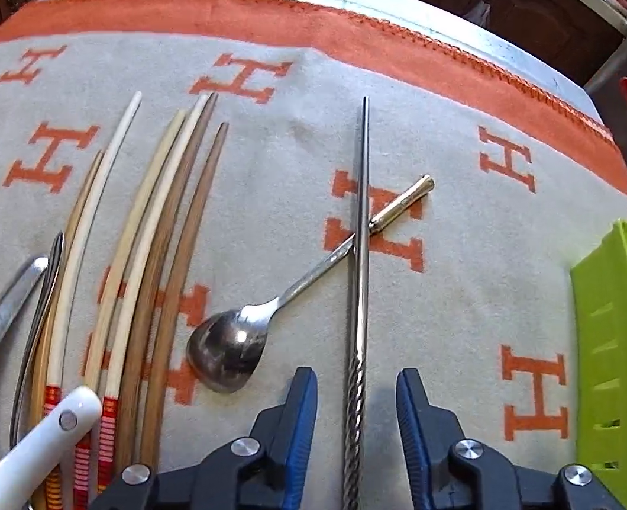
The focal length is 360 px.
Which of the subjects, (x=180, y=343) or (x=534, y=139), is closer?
(x=180, y=343)

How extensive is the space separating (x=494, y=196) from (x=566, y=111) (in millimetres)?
198

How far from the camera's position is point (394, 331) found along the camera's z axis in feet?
0.464

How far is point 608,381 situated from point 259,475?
0.537 feet

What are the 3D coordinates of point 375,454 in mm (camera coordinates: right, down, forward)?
(22, 73, 118)

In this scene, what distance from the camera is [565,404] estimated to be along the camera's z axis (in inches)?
5.50

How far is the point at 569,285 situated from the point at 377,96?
163 mm

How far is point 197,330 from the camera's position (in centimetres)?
12.6

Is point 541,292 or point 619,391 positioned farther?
point 541,292

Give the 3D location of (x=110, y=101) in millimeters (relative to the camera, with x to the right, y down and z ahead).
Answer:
(-116, -88, 170)

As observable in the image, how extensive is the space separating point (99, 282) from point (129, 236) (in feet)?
0.074

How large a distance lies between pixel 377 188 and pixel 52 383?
6.48 inches

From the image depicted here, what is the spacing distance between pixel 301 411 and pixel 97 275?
0.098m

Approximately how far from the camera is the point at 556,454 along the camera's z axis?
0.127 metres

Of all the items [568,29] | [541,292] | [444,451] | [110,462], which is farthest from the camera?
[568,29]

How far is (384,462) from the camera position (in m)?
0.117

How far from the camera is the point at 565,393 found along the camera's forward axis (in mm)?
143

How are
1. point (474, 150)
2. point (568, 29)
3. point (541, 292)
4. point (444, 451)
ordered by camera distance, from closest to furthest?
point (444, 451) → point (541, 292) → point (474, 150) → point (568, 29)

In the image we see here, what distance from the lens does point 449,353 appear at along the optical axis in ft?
0.463

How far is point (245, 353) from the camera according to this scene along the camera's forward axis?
123mm

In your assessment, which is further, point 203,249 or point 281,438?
point 203,249

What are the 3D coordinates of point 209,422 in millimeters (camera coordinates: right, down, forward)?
(-38, 57, 114)

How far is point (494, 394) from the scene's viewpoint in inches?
5.37
